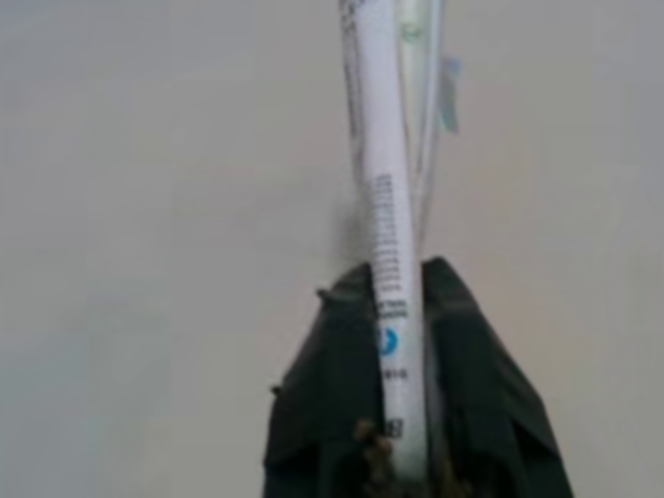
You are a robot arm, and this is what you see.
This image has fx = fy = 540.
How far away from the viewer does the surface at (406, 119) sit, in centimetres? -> 10.6
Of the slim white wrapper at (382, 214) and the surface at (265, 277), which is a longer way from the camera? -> surface at (265, 277)
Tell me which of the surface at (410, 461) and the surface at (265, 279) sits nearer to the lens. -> surface at (410, 461)
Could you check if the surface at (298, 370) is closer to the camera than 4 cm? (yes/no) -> No.
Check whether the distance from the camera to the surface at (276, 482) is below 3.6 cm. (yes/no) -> No.
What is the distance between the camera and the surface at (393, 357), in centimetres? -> 7.6
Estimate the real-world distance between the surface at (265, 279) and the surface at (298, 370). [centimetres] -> 14.0
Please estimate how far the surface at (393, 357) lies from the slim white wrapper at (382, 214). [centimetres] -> 2.5
